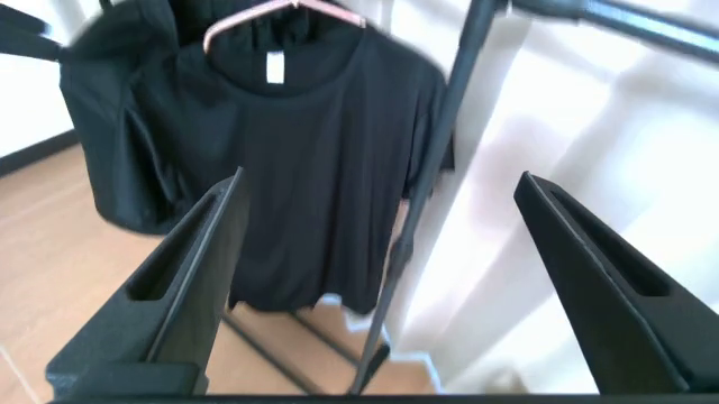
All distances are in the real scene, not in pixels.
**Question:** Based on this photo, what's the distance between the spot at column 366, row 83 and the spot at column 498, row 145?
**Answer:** About 24.0 cm apart.

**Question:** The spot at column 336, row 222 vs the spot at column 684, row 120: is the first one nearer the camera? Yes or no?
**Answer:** No.

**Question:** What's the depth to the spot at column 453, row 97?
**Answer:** That's 34.0 cm.

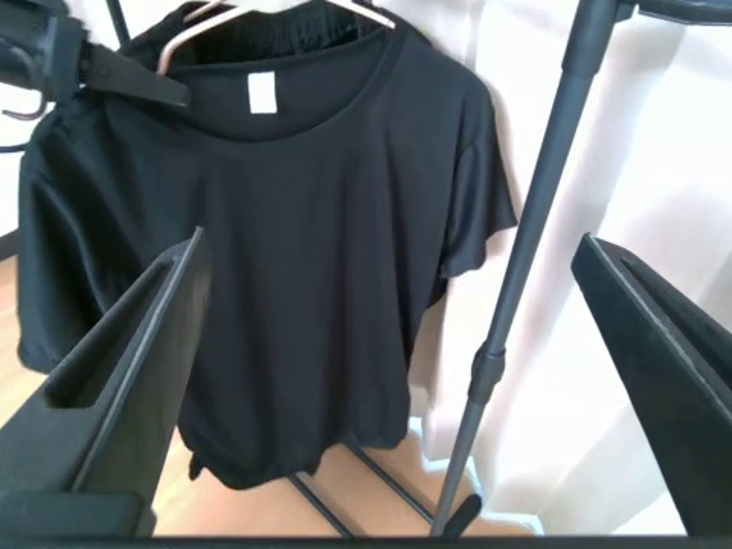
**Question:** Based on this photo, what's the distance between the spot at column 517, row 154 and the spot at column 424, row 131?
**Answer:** About 18.5 cm apart.

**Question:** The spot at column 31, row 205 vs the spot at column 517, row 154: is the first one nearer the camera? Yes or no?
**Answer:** Yes.

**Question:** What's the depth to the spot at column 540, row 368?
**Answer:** That's 77.2 cm.

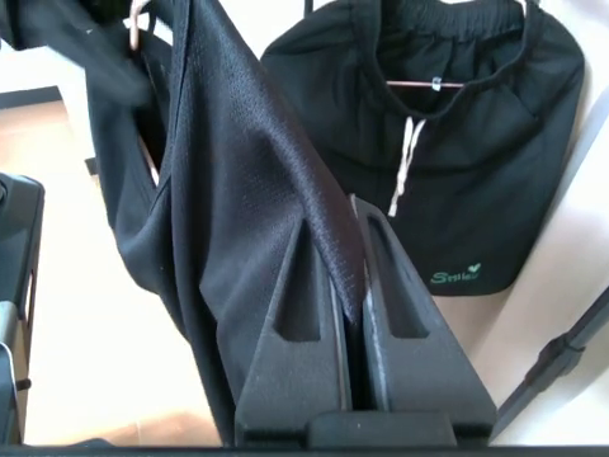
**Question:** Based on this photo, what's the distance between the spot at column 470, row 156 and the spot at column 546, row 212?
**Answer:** About 15.8 cm apart.

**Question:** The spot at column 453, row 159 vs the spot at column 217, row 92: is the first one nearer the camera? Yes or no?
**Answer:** No.

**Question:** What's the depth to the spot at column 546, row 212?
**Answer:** That's 64.3 cm.

